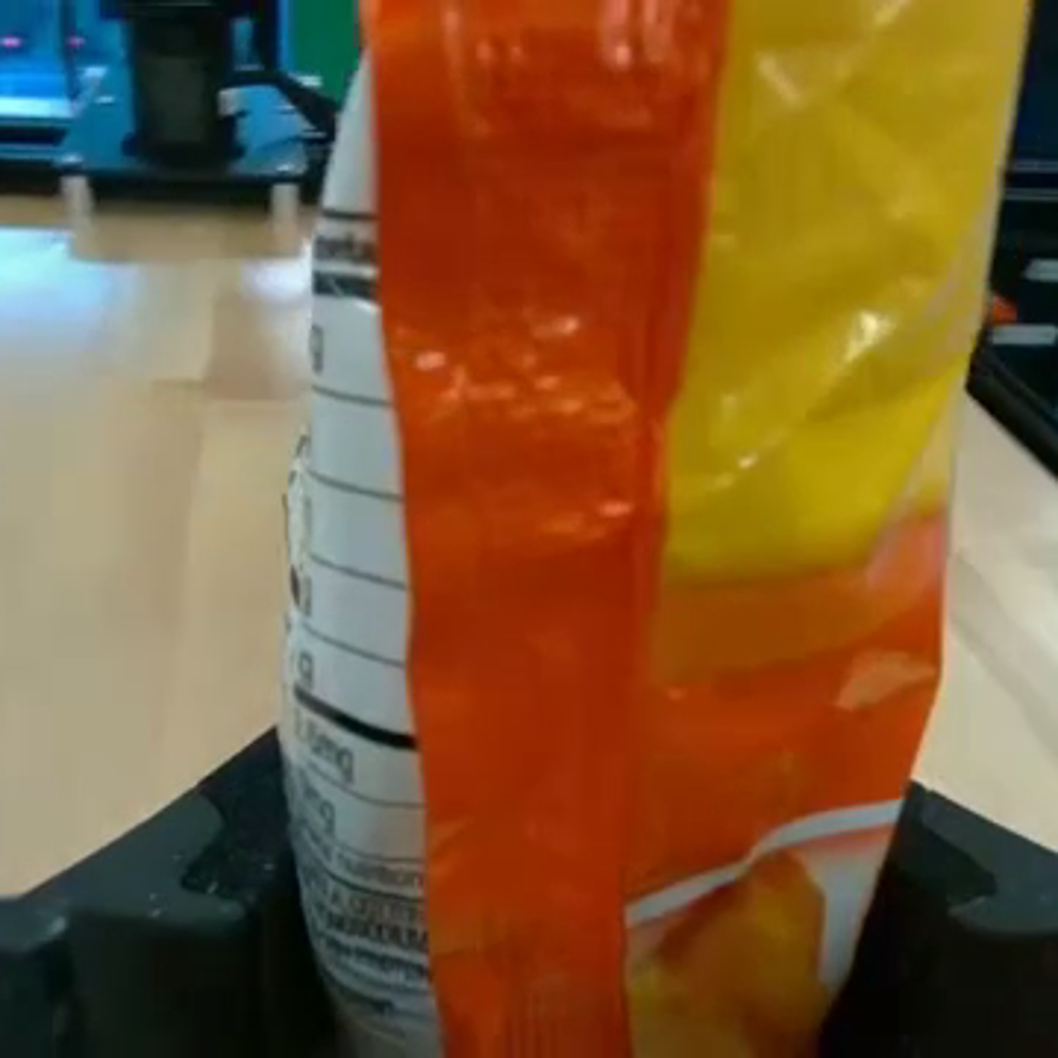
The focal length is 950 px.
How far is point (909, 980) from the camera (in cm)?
6.1
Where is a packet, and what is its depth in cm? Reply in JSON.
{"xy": [621, 474], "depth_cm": 5.5}
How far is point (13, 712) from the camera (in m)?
0.24
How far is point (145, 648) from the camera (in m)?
0.26
